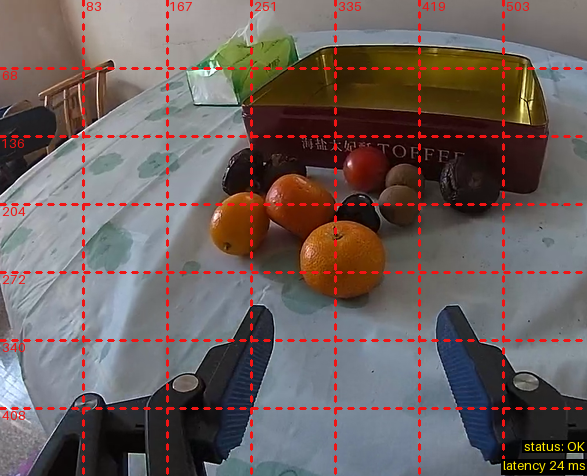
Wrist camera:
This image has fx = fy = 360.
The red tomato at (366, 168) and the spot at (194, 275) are 0.129 m apart.
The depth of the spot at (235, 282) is 0.205 m.
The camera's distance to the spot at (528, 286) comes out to 0.151 m.
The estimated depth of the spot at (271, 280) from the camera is 0.200 m.
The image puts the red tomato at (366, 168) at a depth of 0.225 m.
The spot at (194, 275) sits 0.216 m from the camera.
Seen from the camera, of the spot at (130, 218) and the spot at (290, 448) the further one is the spot at (130, 218).
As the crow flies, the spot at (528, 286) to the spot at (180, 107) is 0.476 m.
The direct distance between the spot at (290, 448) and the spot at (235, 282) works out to 0.102 m.
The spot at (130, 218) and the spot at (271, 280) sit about 0.156 m from each other.
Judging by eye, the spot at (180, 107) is 0.470 m from the camera.
